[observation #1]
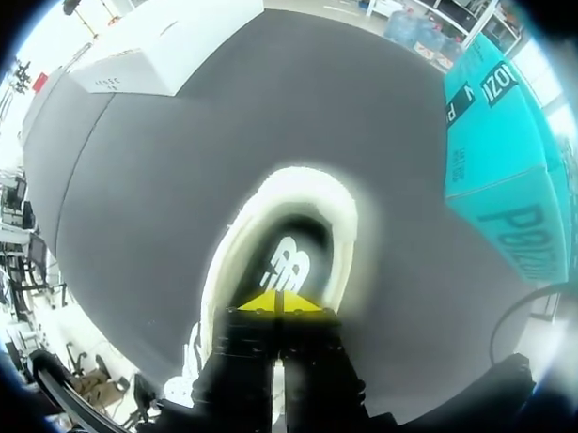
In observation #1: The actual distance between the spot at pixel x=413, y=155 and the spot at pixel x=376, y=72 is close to 14.1 centimeters.
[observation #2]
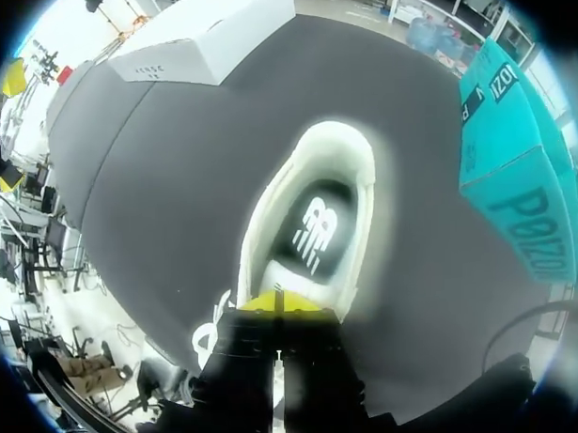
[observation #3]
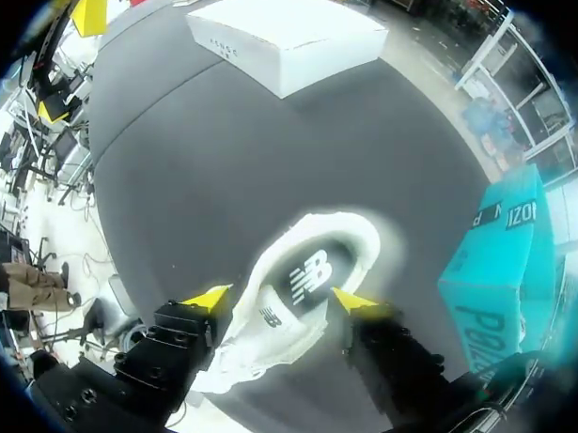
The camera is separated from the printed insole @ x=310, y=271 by 19.3 centimeters.
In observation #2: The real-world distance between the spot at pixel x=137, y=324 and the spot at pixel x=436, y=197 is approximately 46.4 centimeters.
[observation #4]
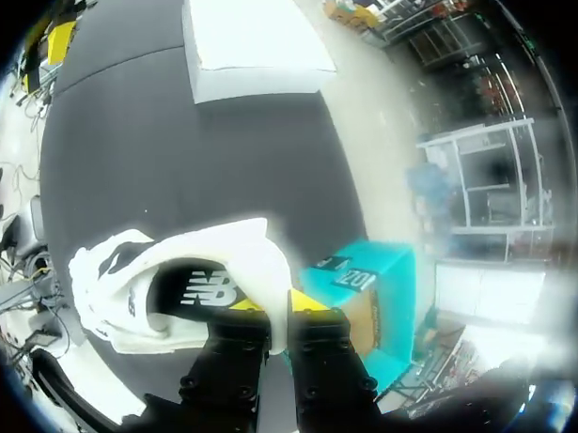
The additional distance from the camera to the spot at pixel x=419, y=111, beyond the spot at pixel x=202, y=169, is 194.6 centimeters.
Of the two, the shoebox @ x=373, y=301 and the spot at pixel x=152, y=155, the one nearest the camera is the spot at pixel x=152, y=155.
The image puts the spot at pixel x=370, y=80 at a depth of 178.2 centimeters.
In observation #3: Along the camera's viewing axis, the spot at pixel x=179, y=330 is 7.1 centimeters out.
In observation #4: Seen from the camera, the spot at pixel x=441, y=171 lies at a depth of 155.9 centimeters.
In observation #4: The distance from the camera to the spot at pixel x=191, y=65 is 26.4 centimeters.
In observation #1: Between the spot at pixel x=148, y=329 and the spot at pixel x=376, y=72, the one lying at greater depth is the spot at pixel x=376, y=72.
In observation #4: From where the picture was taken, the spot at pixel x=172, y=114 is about 28.8 centimeters away.
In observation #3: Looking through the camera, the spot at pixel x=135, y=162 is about 26.6 centimeters away.
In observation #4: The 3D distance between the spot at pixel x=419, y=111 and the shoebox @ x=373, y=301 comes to 312.7 centimeters.
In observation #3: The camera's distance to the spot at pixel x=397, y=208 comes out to 25.6 centimeters.
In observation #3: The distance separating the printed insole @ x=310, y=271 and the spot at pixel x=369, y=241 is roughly 7.7 centimeters.
